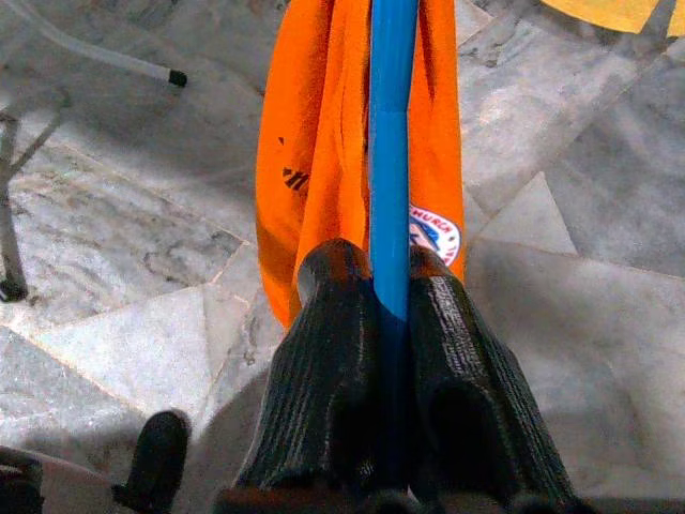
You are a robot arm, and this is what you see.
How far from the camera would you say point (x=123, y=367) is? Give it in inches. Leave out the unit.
26.0
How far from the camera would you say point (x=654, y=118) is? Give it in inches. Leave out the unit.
33.0
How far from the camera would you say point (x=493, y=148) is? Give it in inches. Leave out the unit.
31.9
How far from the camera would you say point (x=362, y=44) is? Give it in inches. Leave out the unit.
4.1
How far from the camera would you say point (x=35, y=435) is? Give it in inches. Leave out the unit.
24.6
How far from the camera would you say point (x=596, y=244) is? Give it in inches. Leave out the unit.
29.6
